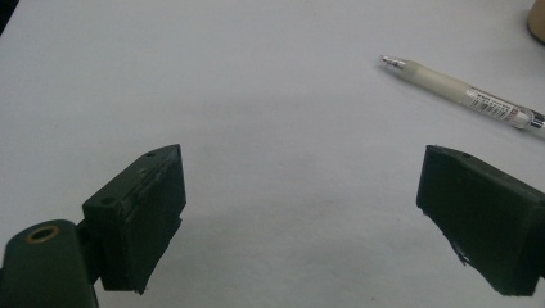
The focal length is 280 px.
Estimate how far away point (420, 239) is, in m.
0.124
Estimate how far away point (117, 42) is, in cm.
17.7
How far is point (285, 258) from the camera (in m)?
0.115
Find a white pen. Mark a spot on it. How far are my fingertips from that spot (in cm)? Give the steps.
Where the fingertips would meet: pixel (296, 172), depth ≈ 11.4 cm
White pen: pixel (447, 86), depth ≈ 16.8 cm
Ahead = object depth − fingertip depth = 16.8 − 11.4 = 5.4 cm
Right of the fingertips ≈ 9.7 cm
Down from the fingertips ≈ -4.8 cm
Total distance = √(ahead² + right² + down²) = √(5.4² + 9.7² + (-4.8)²) = 12.1 cm
